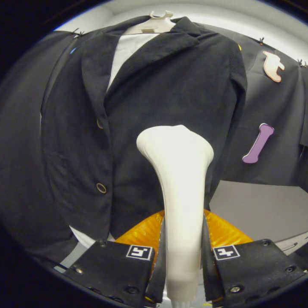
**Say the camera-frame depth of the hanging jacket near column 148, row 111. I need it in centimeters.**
roughly 20.2 cm

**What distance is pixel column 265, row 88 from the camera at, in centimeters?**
roughly 50.3 cm

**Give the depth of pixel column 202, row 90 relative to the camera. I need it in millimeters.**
roughly 189 mm

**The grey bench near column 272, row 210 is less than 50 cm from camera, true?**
yes

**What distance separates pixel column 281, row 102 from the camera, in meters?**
roughly 0.507 m

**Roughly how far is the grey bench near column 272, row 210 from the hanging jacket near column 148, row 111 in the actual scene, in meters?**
roughly 0.403 m

